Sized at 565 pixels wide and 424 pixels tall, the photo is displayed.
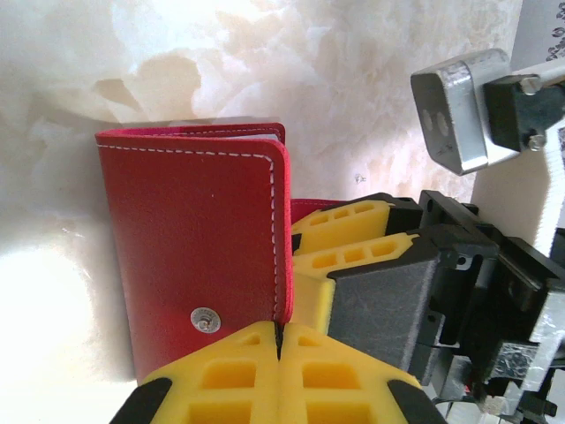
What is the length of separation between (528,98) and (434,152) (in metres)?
0.042

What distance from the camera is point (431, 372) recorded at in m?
0.137

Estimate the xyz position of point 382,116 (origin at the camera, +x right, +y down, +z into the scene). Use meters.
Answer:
(0.078, -0.072, 0.254)

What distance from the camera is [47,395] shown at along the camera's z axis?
119 mm

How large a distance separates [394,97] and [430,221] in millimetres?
133

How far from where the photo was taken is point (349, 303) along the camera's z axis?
123 millimetres

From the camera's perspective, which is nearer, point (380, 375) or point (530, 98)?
point (380, 375)

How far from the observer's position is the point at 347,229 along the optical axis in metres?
0.168

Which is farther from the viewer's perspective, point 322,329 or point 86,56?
point 322,329

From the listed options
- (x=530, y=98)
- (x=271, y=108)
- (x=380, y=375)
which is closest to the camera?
(x=380, y=375)

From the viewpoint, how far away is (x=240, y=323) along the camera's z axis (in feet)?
0.319

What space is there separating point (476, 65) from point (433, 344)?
0.334 ft

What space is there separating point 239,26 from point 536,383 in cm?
17.2

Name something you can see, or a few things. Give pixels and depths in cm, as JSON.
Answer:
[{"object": "snap", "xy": [205, 321], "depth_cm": 10.3}]

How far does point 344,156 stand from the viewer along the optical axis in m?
0.227

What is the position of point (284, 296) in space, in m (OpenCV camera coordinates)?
(0.002, 0.021, 0.089)

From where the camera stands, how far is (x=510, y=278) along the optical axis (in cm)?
11.8

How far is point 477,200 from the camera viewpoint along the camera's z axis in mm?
162
